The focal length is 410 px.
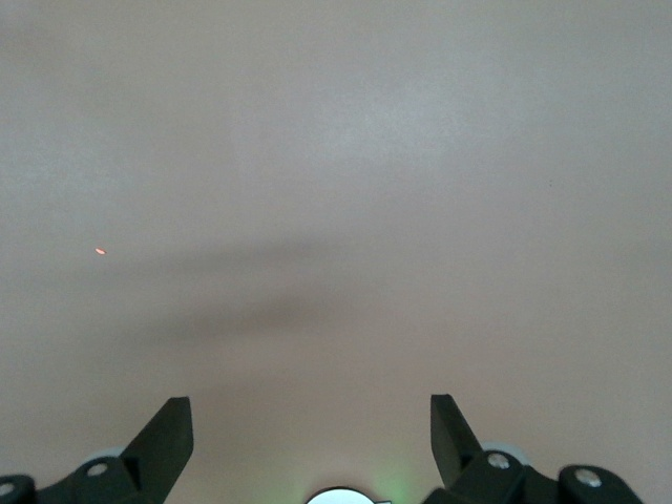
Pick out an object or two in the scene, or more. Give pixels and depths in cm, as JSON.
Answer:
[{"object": "crumb", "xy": [100, 250], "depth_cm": 63.3}]

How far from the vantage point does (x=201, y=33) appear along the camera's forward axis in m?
0.572

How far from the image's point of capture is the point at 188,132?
0.599 m

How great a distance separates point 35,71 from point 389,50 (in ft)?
1.674

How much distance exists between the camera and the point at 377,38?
0.575 metres

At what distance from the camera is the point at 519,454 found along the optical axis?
0.706 meters

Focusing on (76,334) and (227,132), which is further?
(76,334)

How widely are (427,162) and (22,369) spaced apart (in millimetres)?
741

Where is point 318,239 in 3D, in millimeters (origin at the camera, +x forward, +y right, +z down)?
(632, -31, -21)

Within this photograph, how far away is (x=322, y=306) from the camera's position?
654mm

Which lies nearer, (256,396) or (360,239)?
(360,239)

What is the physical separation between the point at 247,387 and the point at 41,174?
18.13 inches

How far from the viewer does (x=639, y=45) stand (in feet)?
1.904

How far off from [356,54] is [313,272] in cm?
32.9

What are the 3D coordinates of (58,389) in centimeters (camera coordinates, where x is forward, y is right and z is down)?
(67.9, -47.3, 22.9)

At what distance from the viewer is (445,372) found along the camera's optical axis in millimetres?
678

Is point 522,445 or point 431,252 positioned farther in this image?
point 522,445

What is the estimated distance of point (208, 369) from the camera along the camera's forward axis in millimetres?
674
